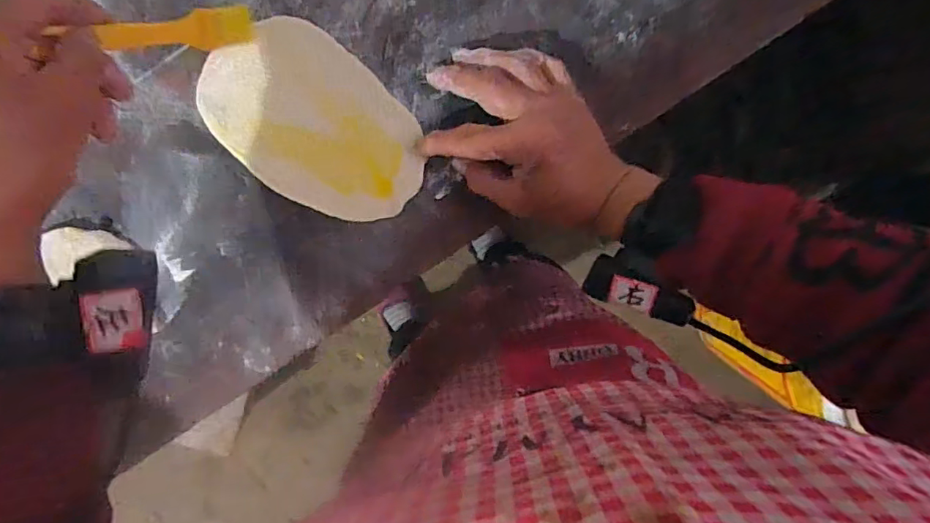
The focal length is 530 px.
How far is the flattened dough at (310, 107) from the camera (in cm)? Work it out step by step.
Opposite edges: (219, 49), (398, 215)
Real size ≈ 17.0 cm
Size in pixels = √((398 - 219)² + (215 - 49)²) = 244 px
Distance from the camera = focal length · real size / size in pixels = 530 · 17.0 / 244 = 36.9 cm
